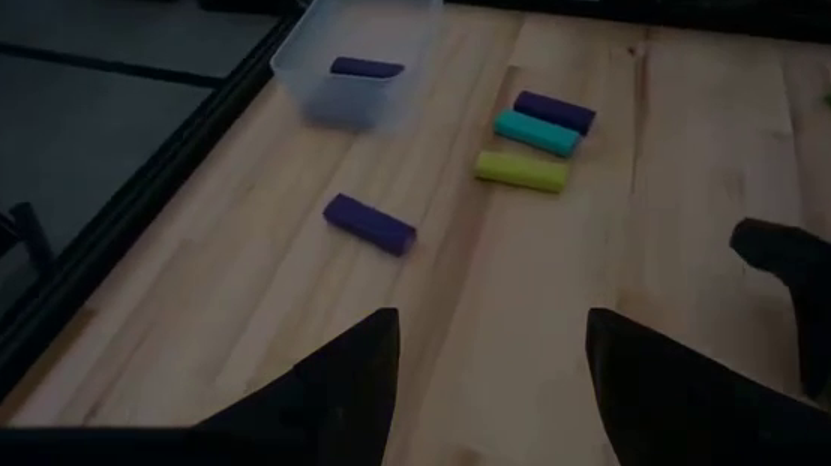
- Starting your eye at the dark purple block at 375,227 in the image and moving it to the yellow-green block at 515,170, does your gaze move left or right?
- right
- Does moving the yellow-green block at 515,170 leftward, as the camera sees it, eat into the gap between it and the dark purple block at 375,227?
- yes
